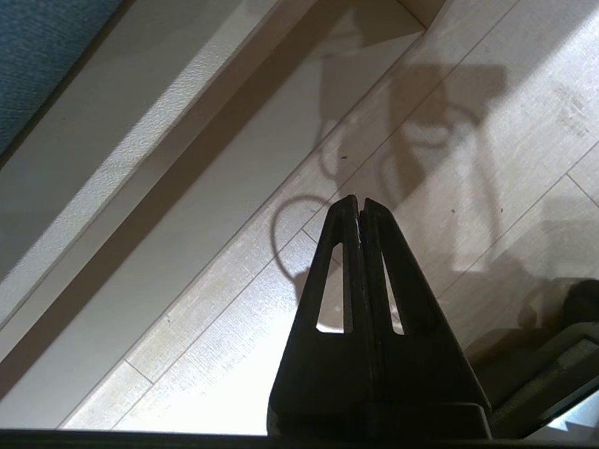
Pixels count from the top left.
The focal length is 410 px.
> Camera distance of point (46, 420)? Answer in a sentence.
The depth of point (46, 420) is 52.2 cm.
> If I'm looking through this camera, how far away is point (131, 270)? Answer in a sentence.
From the viewpoint of this photo, point (131, 270) is 48.5 cm away.
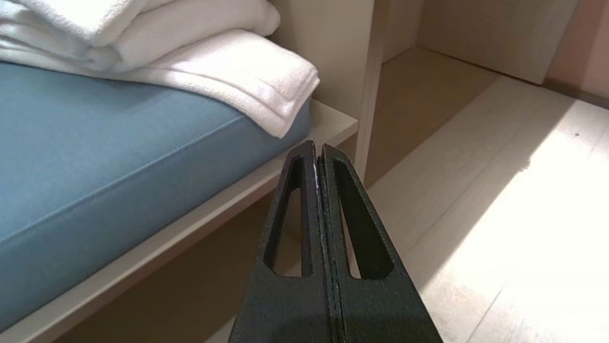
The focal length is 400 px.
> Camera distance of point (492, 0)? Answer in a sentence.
The depth of point (492, 0) is 150.7 cm.
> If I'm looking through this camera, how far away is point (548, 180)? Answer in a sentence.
From the viewpoint of this photo, point (548, 180) is 115.1 cm away.
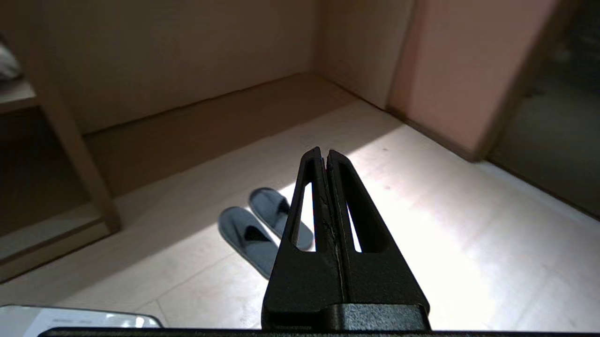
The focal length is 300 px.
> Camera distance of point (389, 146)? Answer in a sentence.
The depth of point (389, 146) is 126.6 cm.
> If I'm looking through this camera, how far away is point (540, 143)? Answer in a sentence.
From the viewpoint of this photo, point (540, 143) is 107.7 cm away.
